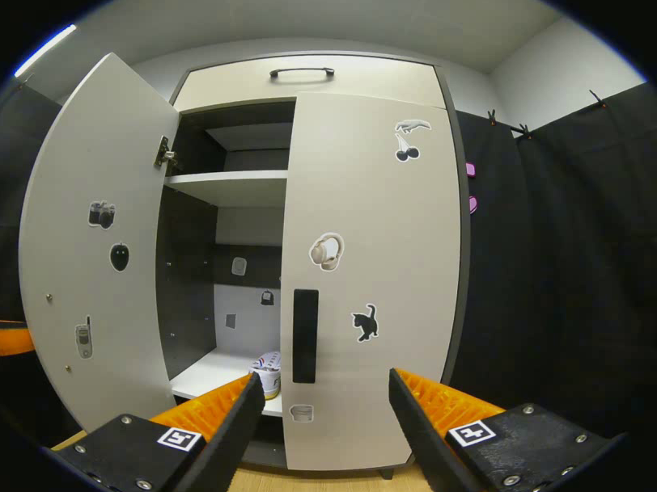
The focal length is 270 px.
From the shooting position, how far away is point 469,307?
0.785m

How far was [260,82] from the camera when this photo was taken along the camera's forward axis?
1.144ft

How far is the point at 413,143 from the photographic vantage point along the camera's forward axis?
13.44 inches

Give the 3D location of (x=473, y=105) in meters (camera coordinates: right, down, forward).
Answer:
(0.952, -1.052, 1.247)

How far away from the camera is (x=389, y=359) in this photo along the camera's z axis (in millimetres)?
325

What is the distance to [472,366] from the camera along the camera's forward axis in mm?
766

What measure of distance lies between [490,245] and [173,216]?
980 mm

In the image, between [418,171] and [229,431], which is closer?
[229,431]

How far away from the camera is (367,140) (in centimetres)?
34.1

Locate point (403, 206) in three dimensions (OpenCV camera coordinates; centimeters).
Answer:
(10.2, -6.1, 33.6)

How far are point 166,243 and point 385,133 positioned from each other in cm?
45.8

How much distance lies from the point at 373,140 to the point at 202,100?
31.0 cm

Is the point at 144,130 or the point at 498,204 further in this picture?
the point at 498,204

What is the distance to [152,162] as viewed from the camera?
0.353 meters

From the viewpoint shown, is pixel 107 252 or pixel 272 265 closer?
pixel 107 252

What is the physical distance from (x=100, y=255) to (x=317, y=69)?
481 mm

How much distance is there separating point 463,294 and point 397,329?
0.112 metres

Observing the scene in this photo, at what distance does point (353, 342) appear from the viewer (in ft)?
1.069

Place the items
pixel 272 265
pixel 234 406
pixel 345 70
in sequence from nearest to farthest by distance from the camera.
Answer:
pixel 234 406, pixel 345 70, pixel 272 265

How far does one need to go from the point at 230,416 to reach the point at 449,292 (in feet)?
1.073

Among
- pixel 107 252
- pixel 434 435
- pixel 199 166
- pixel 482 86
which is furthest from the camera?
pixel 482 86

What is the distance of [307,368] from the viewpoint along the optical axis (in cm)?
29.7

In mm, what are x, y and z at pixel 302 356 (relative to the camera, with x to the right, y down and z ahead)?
(-33, 158, 296)
